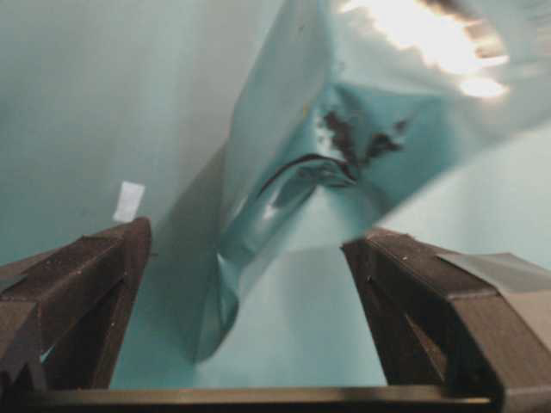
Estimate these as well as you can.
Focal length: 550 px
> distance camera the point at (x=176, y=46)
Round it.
About 0.23 m.
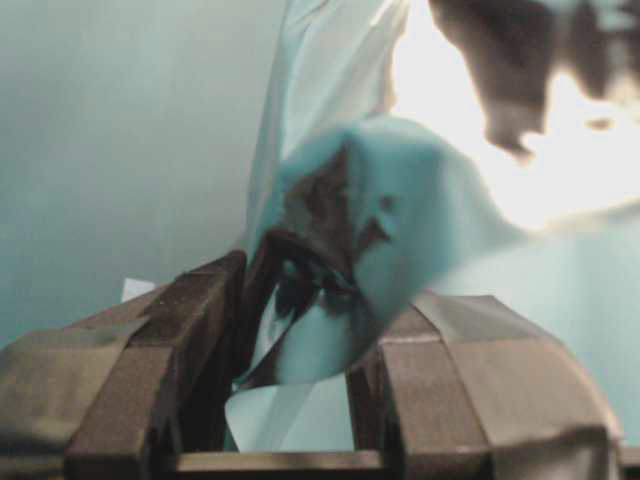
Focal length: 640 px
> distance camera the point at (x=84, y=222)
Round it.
About 0.16 m.
